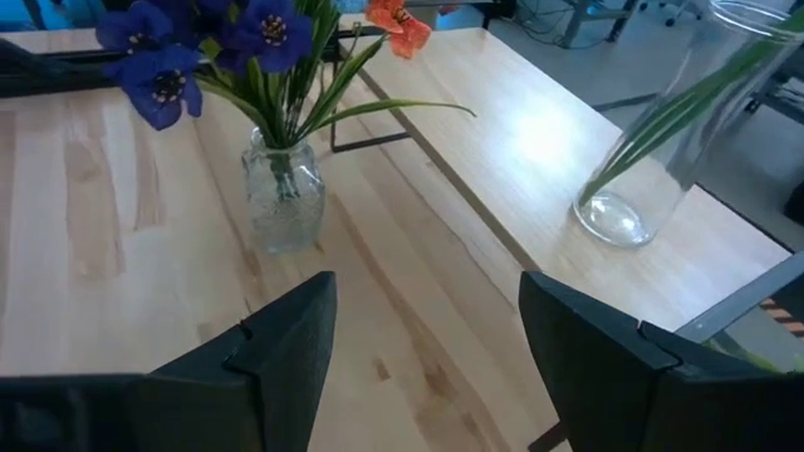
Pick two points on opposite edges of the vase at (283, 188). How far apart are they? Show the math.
Actual size: about 6.5 cm
Edge pixels: (246, 195), (322, 182)
Apparent size = sqrt((322 - 246)^2 + (195 - 182)^2) = 77 px
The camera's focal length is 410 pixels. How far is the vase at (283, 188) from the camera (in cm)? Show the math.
Distance = focal length * actual size / apparent size = 410 * 6.5 / 77 = 34.6 cm
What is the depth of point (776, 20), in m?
0.195
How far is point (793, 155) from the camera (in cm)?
244.1
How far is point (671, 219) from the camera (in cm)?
30.4
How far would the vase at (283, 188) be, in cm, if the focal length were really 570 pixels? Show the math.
Distance = focal length * actual size / apparent size = 570 * 6.5 / 77 = 48.1 cm
